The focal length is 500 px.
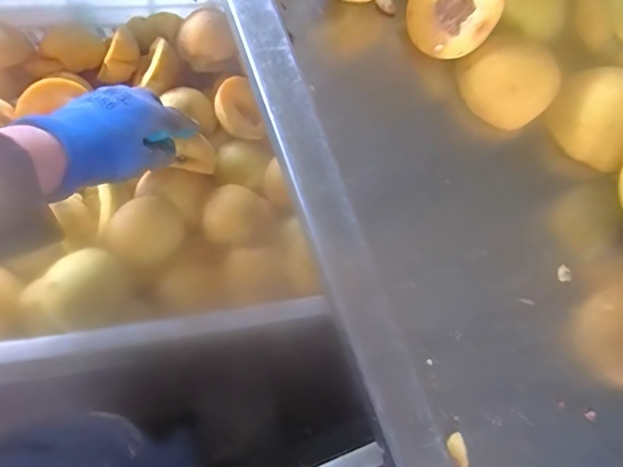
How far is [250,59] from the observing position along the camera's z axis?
0.910 feet

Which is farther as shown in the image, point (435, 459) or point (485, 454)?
point (485, 454)

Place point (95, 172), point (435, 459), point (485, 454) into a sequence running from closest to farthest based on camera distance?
point (435, 459)
point (485, 454)
point (95, 172)

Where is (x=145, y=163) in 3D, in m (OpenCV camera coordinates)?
(-0.133, -0.056, 0.400)

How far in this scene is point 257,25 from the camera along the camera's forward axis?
0.937 ft

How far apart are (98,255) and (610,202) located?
1.345 feet

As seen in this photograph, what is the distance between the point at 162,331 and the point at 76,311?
0.283 feet

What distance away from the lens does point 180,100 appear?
49.7 centimetres

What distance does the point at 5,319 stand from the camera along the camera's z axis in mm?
417

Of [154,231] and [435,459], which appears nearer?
[435,459]

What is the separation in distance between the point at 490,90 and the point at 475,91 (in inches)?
0.41

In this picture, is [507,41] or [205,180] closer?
[507,41]

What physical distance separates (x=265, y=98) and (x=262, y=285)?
227mm

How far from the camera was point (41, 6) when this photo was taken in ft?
1.668

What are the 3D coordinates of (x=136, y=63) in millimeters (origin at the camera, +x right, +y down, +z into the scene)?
(-186, -181, 530)

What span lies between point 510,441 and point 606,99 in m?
0.220

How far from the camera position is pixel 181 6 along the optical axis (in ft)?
1.752

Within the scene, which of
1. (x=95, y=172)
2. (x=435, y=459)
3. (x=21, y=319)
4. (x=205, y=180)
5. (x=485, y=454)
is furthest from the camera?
(x=205, y=180)

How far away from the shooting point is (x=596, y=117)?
1.052ft

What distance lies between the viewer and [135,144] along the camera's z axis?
385 mm

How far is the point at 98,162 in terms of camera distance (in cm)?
36.4

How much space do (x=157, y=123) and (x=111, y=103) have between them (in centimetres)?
3.7

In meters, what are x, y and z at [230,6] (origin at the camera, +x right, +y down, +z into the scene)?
(-0.046, -0.130, 0.285)
